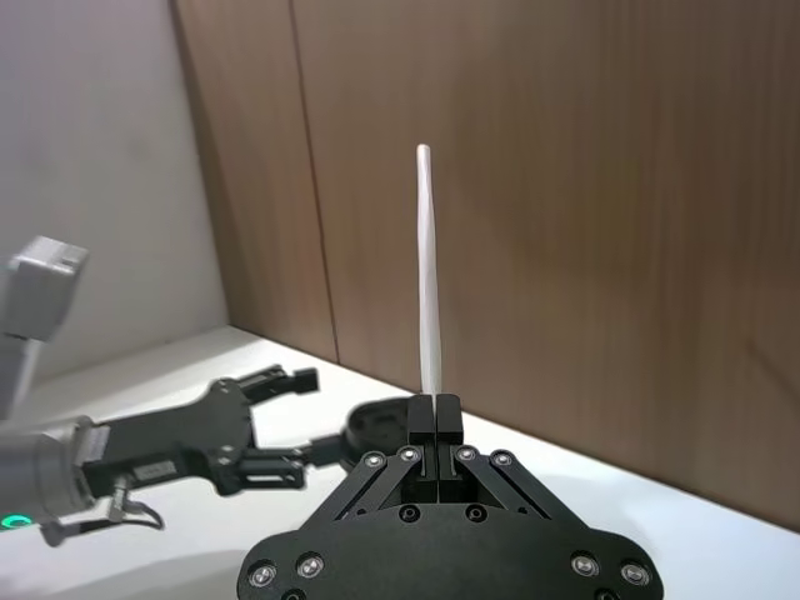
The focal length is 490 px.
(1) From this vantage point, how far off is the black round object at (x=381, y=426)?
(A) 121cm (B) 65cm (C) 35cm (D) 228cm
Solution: C
